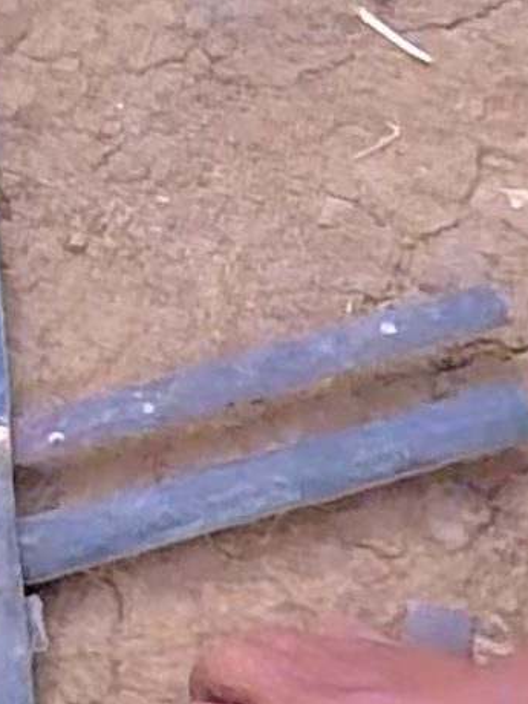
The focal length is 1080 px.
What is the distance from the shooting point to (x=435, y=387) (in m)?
0.57

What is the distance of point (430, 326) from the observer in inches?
21.65

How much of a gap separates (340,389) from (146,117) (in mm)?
227

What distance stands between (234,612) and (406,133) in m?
0.31

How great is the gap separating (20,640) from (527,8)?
1.661ft

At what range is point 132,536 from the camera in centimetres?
51.0

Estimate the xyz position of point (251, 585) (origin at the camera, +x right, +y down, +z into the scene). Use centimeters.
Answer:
(-0.6, 10.6, 52.4)

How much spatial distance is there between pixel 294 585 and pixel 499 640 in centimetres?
9.3

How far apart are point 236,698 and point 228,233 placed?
26.8 centimetres

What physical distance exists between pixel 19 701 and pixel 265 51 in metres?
0.42

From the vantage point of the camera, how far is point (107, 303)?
0.60m

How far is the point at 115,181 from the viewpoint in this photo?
2.129 ft

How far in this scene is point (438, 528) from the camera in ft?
1.76

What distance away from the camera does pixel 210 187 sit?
2.110ft

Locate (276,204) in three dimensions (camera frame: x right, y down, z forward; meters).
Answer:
(0.007, -0.088, 0.636)

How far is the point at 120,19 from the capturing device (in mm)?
713

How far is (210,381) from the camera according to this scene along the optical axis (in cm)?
54.3

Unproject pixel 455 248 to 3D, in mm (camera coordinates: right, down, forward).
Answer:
(107, -59, 608)
